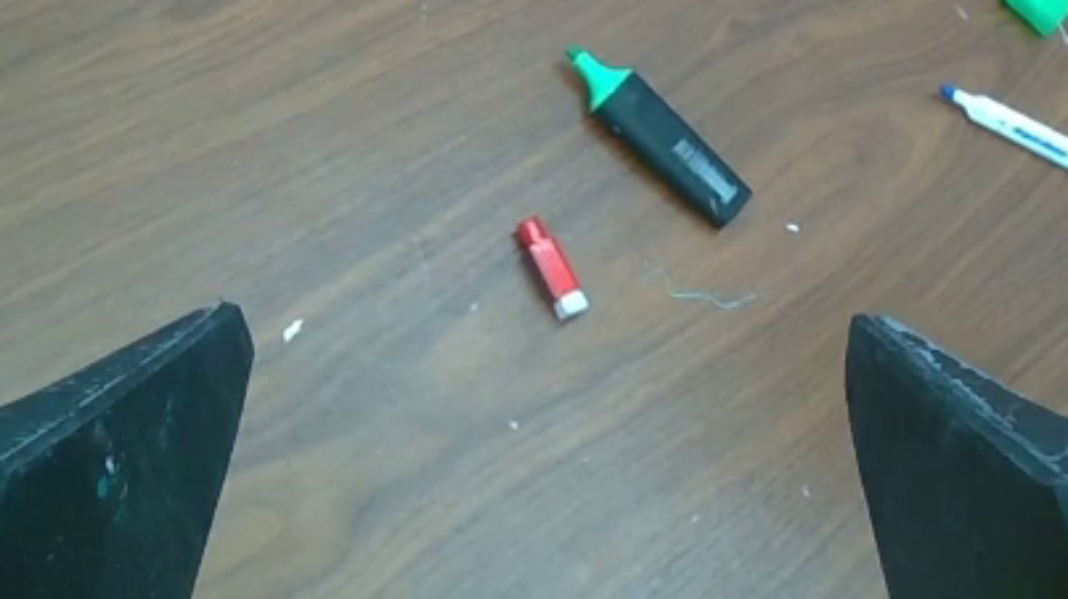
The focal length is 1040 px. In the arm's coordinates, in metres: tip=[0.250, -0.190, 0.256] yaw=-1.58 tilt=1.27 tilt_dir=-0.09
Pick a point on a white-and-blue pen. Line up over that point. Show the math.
White-and-blue pen: pixel (1016, 128)
Where the gripper would land: (380, 501)
Error right in the image ≈ 0.290 m
Error up in the image ≈ 0.182 m
Image right, in the arm's axes = (cos(yaw), sin(yaw)) = (cos(-1.58), sin(-1.58)) = (-0.009, -1.000)
Image up, in the arm's axes = (-sin(yaw), cos(yaw)) = (1.000, -0.009)
Move = error right * image right + error up * image up = 0.290 * (-0.009, -1.000) + 0.182 * (1.000, -0.009) = (0.179, -0.292) m
New position = tip + move = (0.250, -0.190) + (0.179, -0.292) = (0.429, -0.482) m
Length of the move = sqrt(0.179^2 + (-0.292)^2) = 0.342 m
Lined up before moving (within 0.02 m)? 0.342 >= 0.02, so no
